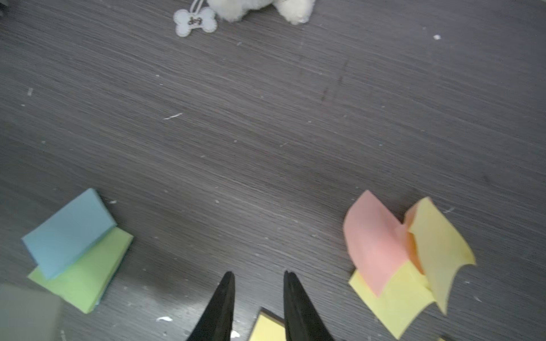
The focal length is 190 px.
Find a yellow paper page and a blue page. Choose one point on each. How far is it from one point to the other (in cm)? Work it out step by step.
Yellow paper page: at (406, 296), depth ~ 19.9 cm
Blue page: at (63, 238), depth ~ 20.5 cm
Difference in the image plane ~ 36.9 cm
Depth difference = 20.5 - 19.9 = 0.6 cm
Distance = sqrt(difference in the image plane**2 + depth difference**2) = sqrt(36.9**2 + 0.6**2) = 36.9 cm
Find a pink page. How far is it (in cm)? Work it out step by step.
Position in the image: (372, 229)
Edge pixels: (353, 261), (397, 219)
Size in the image = sqrt((397 - 353)**2 + (261 - 219)**2) = 61 px
Actual size ~ 6.5 cm
Distance = focal length * actual size / size in the image = 190 * 6.5 / 61 = 20.2 cm
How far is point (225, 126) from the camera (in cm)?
23.6
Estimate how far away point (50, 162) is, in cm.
23.1
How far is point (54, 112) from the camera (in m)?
0.241
